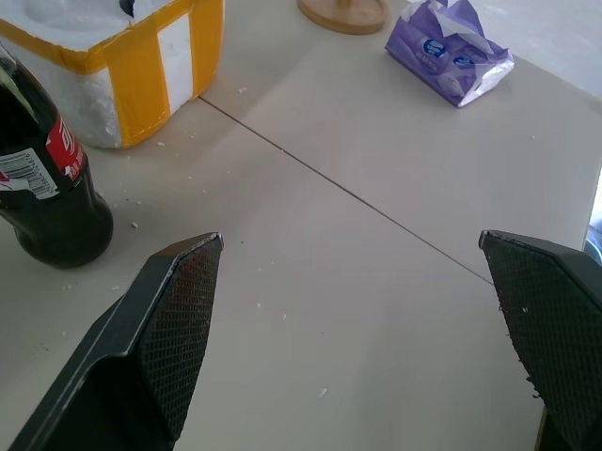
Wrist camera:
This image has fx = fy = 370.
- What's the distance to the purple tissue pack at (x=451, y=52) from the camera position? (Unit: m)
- 0.418 meters
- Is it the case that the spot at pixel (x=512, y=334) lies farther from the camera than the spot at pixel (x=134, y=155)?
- no
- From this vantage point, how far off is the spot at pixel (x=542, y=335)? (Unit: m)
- 0.074 meters
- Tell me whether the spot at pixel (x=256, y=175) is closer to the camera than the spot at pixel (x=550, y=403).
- no
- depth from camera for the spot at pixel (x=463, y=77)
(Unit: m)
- 0.424 meters
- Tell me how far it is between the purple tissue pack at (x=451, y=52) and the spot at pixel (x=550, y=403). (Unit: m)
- 0.437 meters
